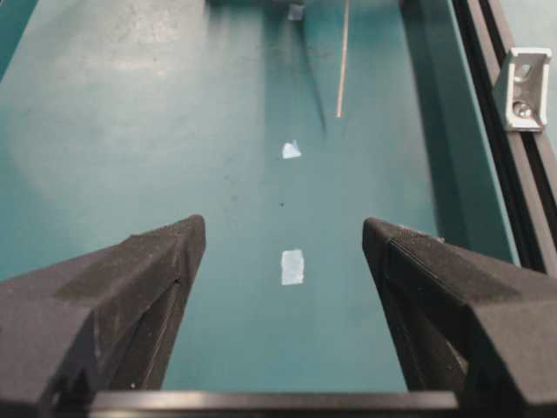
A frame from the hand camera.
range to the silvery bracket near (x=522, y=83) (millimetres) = 267
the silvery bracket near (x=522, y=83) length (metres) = 0.04
